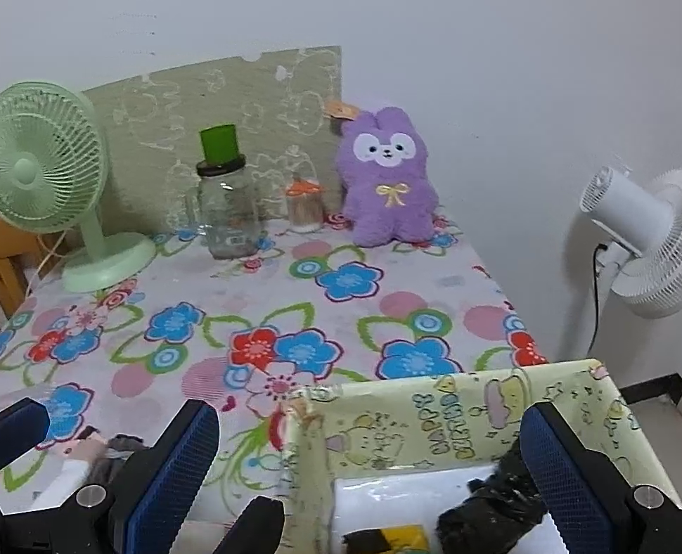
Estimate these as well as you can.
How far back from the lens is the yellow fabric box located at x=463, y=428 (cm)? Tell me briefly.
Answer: Depth: 25.4 cm.
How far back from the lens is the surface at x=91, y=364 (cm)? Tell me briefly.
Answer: Depth: 43.1 cm.
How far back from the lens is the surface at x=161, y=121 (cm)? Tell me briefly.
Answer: Depth: 65.0 cm.
